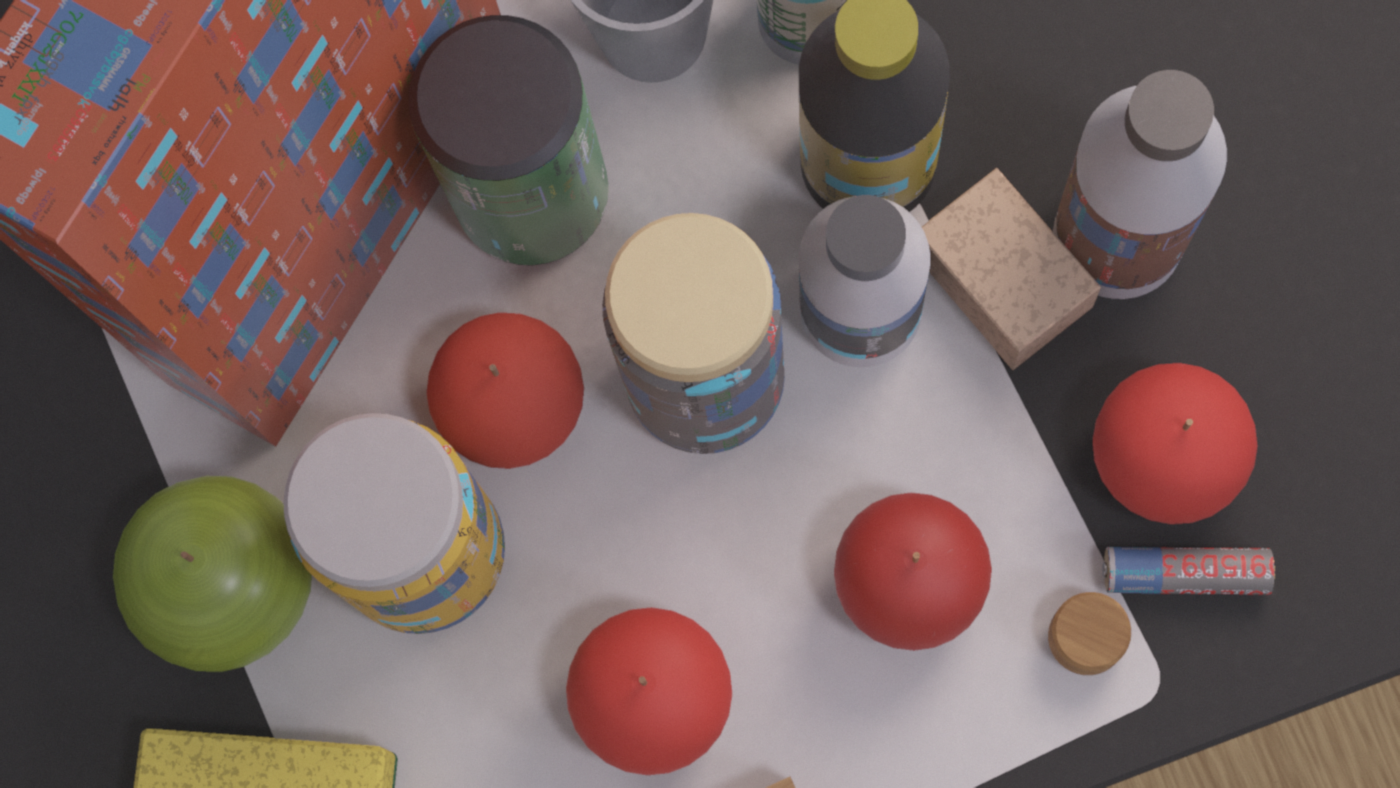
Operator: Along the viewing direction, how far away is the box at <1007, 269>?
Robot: Approx. 96.1 cm.
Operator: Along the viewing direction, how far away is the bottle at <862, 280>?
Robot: Approx. 89.8 cm.
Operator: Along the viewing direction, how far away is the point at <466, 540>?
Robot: Approx. 88.0 cm.
